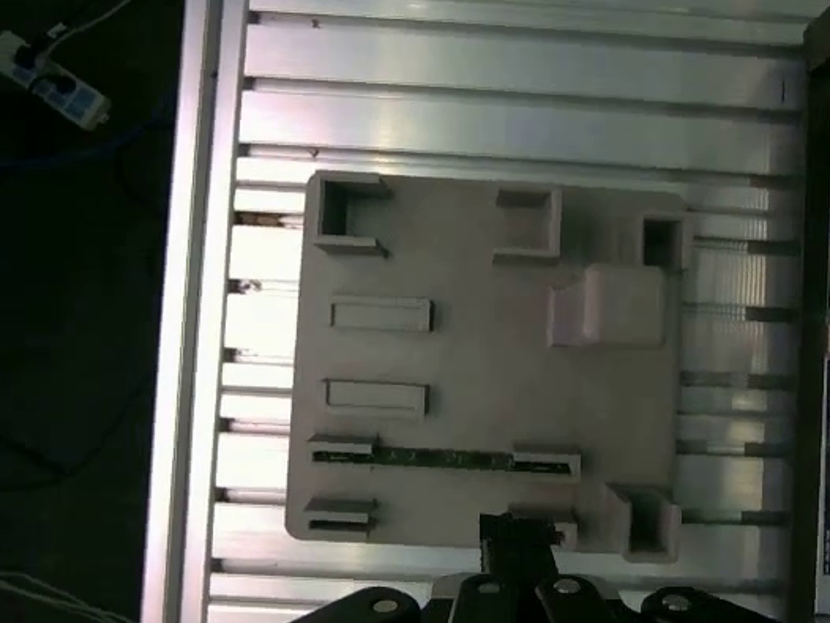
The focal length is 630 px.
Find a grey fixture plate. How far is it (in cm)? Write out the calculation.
Location: (450, 267)
Endpoints: (296, 353), (677, 378)
Apparent size = √((677 − 296)² + (378 − 353)²) = 382 px
Physical size ≈ 21.6 cm
Depth = focal length × physical size ÷ apparent size = 630 × 21.6 ÷ 382 = 35.6 cm
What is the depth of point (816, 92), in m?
0.35
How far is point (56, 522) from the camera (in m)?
1.14
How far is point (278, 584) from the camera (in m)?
0.35
